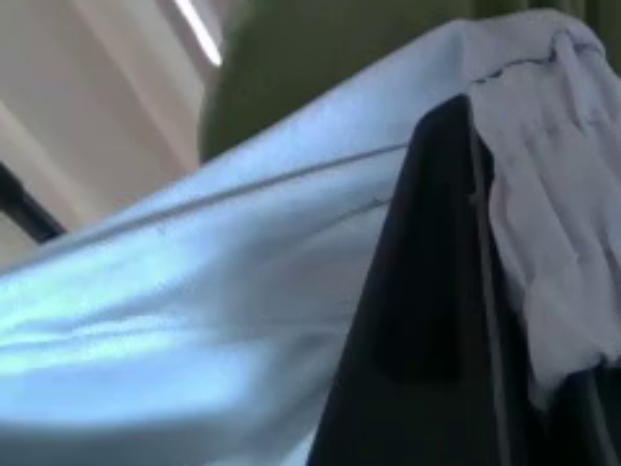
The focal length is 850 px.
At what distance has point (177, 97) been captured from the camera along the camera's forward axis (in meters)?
0.979

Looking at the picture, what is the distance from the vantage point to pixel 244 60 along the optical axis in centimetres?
37.3

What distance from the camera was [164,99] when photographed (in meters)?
0.990

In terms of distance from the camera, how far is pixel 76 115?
0.991 meters

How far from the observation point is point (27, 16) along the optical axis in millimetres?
874

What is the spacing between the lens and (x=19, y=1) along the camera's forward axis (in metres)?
0.857
